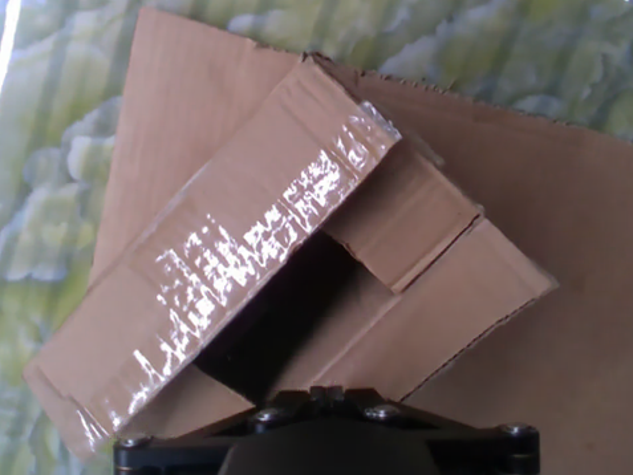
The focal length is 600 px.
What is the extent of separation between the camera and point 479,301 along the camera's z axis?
255mm

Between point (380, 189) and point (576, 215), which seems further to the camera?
point (576, 215)

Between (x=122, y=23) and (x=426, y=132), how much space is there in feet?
0.698

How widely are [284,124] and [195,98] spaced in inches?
6.63

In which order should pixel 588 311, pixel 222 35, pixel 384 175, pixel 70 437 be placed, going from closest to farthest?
pixel 384 175
pixel 70 437
pixel 222 35
pixel 588 311

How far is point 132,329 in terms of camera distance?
271mm

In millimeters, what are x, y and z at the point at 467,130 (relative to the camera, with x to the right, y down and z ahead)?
(102, -72, 402)

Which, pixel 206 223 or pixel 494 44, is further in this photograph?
pixel 494 44

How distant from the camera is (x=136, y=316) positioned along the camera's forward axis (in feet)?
0.889

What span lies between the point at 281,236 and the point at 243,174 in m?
0.032

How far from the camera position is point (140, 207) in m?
0.419

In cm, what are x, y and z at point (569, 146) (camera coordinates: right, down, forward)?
(17.2, -6.2, 40.2)

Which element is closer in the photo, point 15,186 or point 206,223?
point 206,223

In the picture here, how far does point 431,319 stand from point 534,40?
22.9 centimetres

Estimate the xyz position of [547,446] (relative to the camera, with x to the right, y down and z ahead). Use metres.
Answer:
(0.177, 0.160, 0.456)

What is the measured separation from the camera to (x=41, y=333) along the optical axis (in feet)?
1.500

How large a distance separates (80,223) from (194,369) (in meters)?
0.192

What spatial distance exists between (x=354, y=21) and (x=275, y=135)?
177 mm

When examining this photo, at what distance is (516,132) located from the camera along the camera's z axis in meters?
0.401

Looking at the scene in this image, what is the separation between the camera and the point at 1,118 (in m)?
0.418

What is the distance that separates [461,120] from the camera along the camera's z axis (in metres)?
0.401

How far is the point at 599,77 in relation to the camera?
0.395 metres

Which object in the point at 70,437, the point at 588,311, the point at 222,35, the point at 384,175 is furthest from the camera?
the point at 588,311
